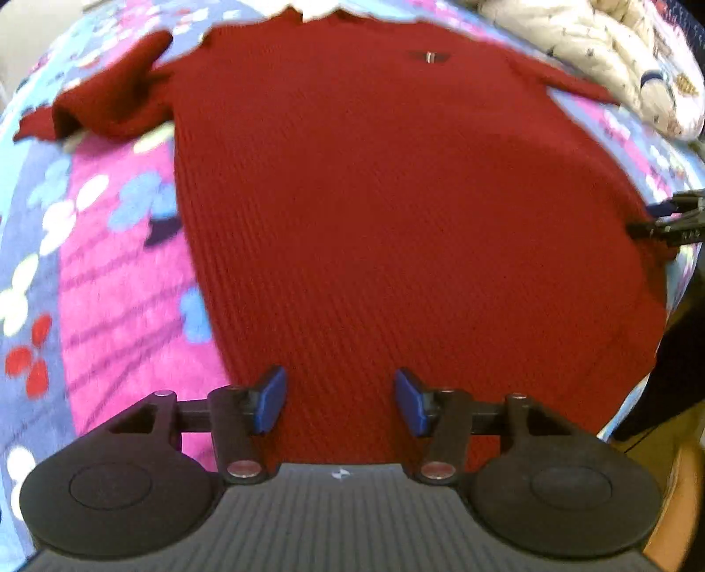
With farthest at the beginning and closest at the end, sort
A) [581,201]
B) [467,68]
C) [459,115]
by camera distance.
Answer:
[467,68] > [459,115] > [581,201]

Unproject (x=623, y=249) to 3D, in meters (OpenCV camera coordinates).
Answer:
(0.268, -0.042, 0.226)

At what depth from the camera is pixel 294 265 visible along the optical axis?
0.194 metres

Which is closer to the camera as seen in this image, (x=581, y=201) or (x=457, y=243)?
(x=457, y=243)

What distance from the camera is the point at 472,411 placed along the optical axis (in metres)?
0.088

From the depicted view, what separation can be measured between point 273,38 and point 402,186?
0.309 meters

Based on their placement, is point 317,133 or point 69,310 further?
point 317,133

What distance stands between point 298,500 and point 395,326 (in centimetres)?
13.7

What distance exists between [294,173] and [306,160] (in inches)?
0.66

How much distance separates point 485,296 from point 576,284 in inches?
3.52

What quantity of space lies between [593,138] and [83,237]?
0.586 m

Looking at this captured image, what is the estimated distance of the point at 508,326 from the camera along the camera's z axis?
0.187m

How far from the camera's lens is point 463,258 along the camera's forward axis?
0.676 ft

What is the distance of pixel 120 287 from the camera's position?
0.186 meters

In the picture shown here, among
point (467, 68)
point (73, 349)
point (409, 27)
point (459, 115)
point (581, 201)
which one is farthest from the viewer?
point (409, 27)

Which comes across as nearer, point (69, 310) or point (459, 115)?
point (69, 310)

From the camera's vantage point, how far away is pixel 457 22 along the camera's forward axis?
1.806 ft

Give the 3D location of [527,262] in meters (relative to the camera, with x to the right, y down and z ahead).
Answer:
(0.132, -0.022, 0.209)

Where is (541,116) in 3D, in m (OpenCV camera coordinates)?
(0.250, -0.223, 0.314)

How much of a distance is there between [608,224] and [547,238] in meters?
0.100

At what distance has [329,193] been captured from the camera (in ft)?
0.726

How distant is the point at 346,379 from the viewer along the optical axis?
0.166 metres

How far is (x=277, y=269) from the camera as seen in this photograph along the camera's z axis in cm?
19.2
